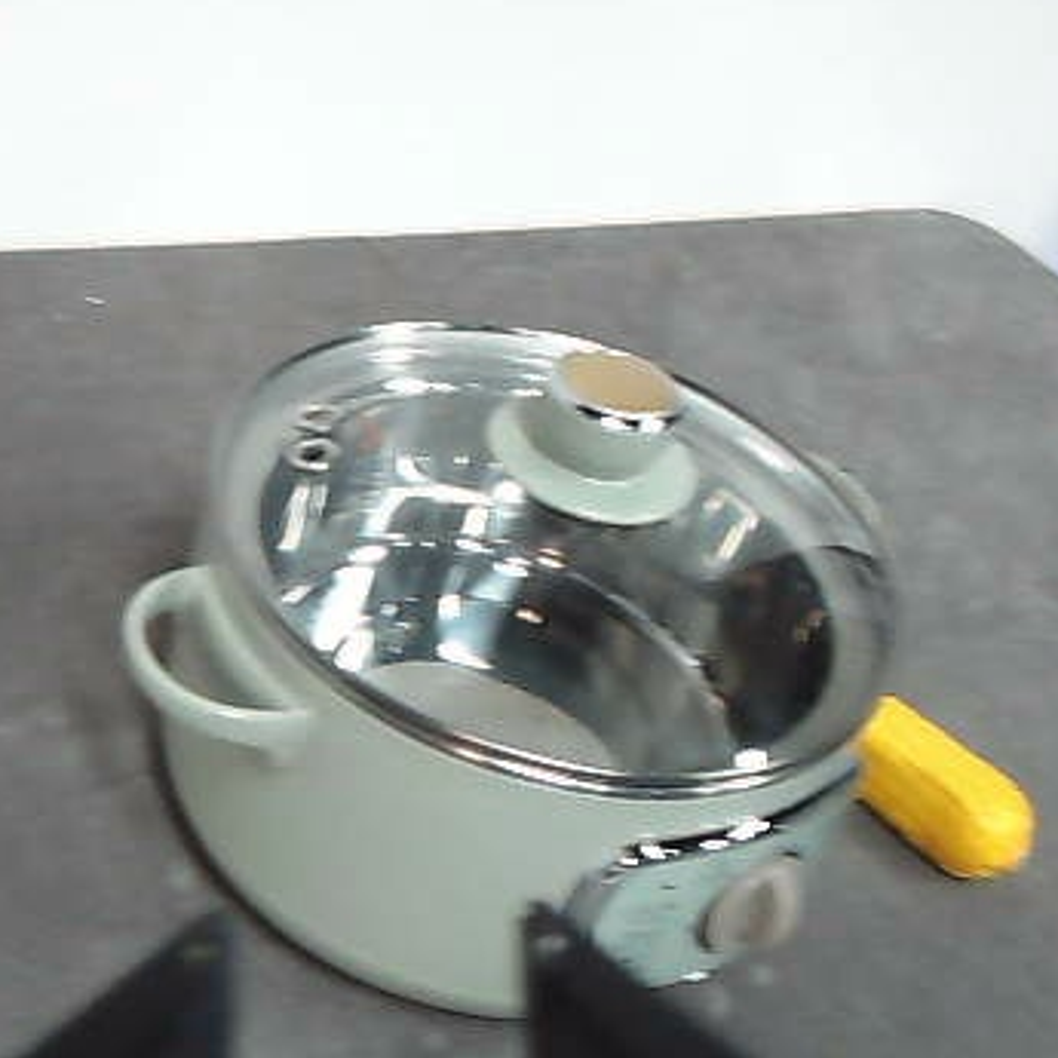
Can you estimate how wide the sage-green round cooker pot actually is?
(A) 25 inches (B) 14 inches (C) 8 inches (D) 42 inches
C
Estimate depth: the sage-green round cooker pot.
(A) 33 inches (B) 16 inches
B
